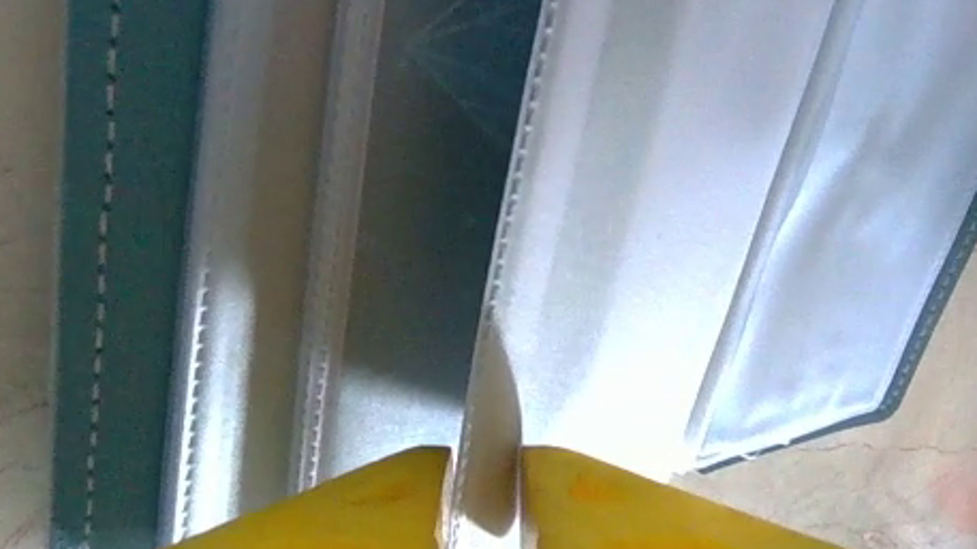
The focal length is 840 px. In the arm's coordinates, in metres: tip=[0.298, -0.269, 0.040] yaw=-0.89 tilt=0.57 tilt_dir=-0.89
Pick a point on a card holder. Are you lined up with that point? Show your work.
Card holder: at (131, 86)
Spot straight below the gripper: (466, 467)
Gap right in the picture ≈ -0.025 m
Gap up in the picture ≈ 0.046 m
Picture right, in the arm's axes = (cos(yaw), sin(yaw)) = (cos(-0.89), sin(-0.89)) = (0.629, -0.777)
Picture up, in the arm's axes = (-sin(yaw), cos(yaw)) = (0.777, 0.629)
Move = gap right * picture right + gap up * picture up = -0.025 * (0.629, -0.777) + 0.046 * (0.777, 0.629) = (0.020, 0.048) m
Goal = tip + move = (0.298, -0.269) + (0.020, 0.048) = (0.318, -0.221) m
Length of the move = sqrt(0.020^2 + 0.048^2) = 0.052 m
Lined up (within 0.02 m)? 0.052 >= 0.02, so no
